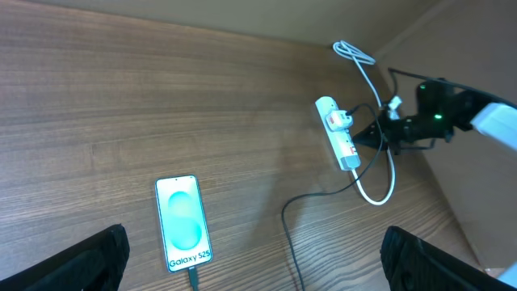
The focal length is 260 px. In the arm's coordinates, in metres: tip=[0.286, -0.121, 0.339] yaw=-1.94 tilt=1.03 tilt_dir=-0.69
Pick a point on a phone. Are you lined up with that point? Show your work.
Phone: at (187, 246)
Where the gripper would land if it went straight down: (144, 272)
Error right in the image: about 0.056 m
Error up in the image: about 0.039 m
Image right, in the arm's axes = (cos(yaw), sin(yaw)) = (cos(-1.94), sin(-1.94)) = (-0.361, -0.933)
Image up, in the arm's axes = (-sin(yaw), cos(yaw)) = (0.933, -0.361)
Move = error right * image right + error up * image up = 0.056 * (-0.361, -0.933) + 0.039 * (0.933, -0.361) = (0.016, -0.066) m
New position = tip + move = (0.286, -0.121) + (0.016, -0.066) = (0.302, -0.187) m
Length of the move = sqrt(0.016^2 + (-0.066)^2) = 0.068 m
Lined up (within 0.02 m)? 0.068 >= 0.02, so no
